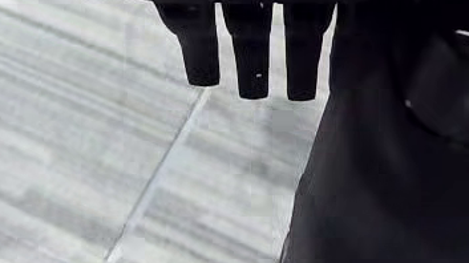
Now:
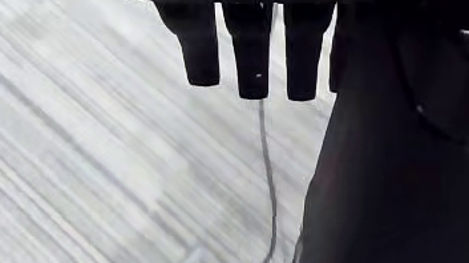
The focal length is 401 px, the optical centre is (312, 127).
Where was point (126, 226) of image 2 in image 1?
[136, 71]
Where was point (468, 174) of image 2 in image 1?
on the gripper
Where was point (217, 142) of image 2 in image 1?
out of view
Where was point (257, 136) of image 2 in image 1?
out of view
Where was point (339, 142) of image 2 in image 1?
on the gripper
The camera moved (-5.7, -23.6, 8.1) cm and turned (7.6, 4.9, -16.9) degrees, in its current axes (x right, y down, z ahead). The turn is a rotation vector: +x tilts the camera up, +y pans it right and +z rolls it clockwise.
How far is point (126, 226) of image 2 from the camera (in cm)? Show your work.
In image 1: (136, 71)
Lens distortion: small
Corrected for the turn = (136, 71) rotated by (-7.6, -4.9, 16.9) degrees = (115, 68)
Shift in y = 68 - 226 = -158 px
Pixels from centre = 68 - 127 = -59 px
Depth = (focal length · move down - pixels from centre · move ahead) / shift = (401 · (-23.6) - (-59) · 8.1) / (-158) = (-9463.6 - (-477.9)) / (-158) = -8985.7 / (-158) = 56.9 cm
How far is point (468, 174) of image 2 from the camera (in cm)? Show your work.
In image 1: it moves with the camera, so can't triangulate
Depth ≈ 6.0 cm
